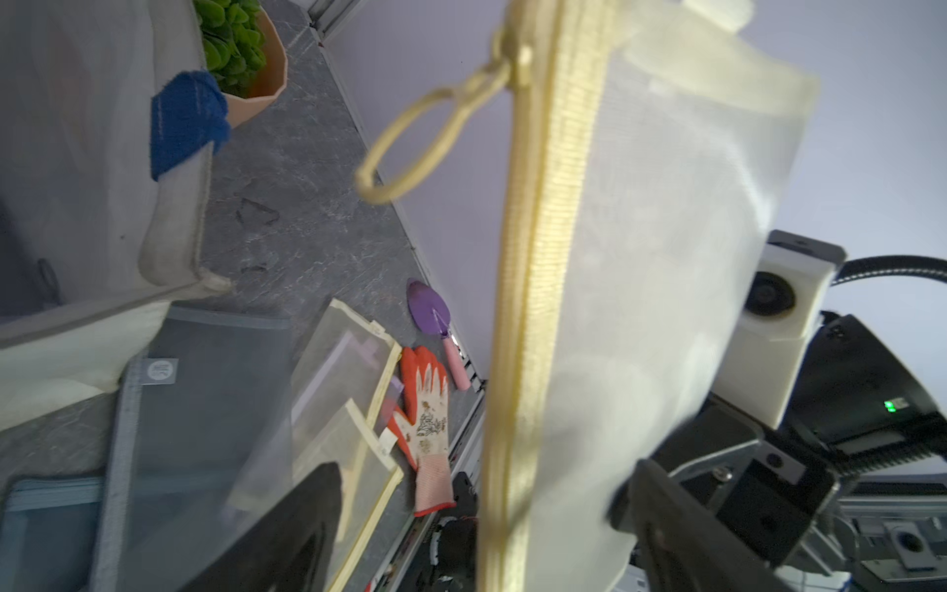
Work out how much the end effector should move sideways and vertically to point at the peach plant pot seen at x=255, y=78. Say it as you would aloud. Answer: Left: twenty-one centimetres, up: eleven centimetres
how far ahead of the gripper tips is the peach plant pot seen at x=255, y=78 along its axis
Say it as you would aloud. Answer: Thirty centimetres
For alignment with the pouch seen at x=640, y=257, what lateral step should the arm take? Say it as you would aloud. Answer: Right: four centimetres
